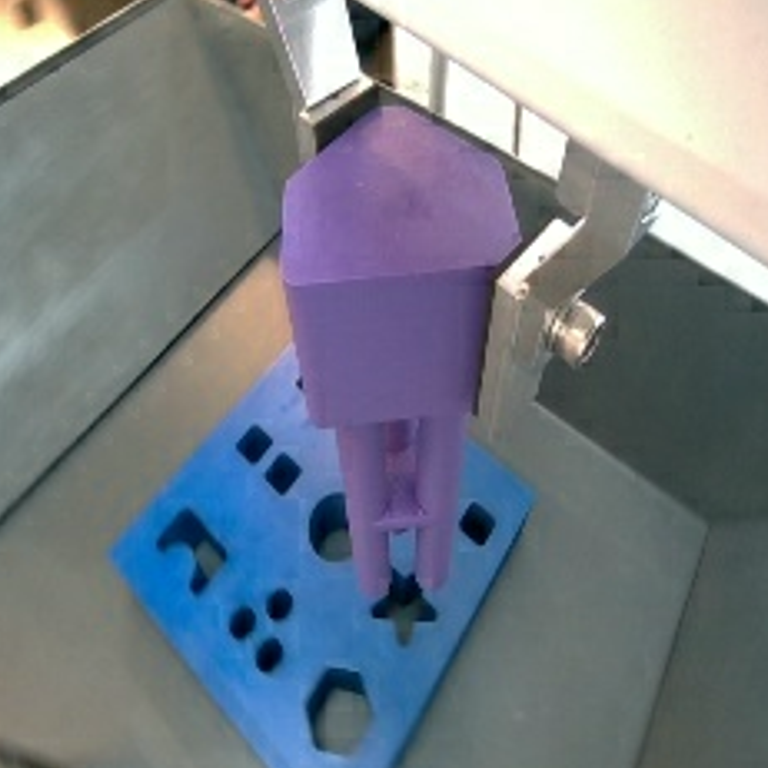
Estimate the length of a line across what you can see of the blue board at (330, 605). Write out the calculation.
Actual size ~ 23.7 cm
Edge pixels: (148, 507), (444, 666)
Apparent size = sqrt((444 - 148)**2 + (666 - 507)**2) = 336 px
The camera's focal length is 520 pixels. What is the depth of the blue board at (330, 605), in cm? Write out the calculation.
Distance from the camera = focal length * actual size / apparent size = 520 * 23.7 / 336 = 36.7 cm
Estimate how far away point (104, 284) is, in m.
0.486
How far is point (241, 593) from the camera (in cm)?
36.6
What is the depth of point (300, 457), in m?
0.413
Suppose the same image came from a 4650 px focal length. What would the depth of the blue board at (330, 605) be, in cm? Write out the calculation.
Distance from the camera = focal length * actual size / apparent size = 4650 * 23.7 / 336 = 328.0 cm
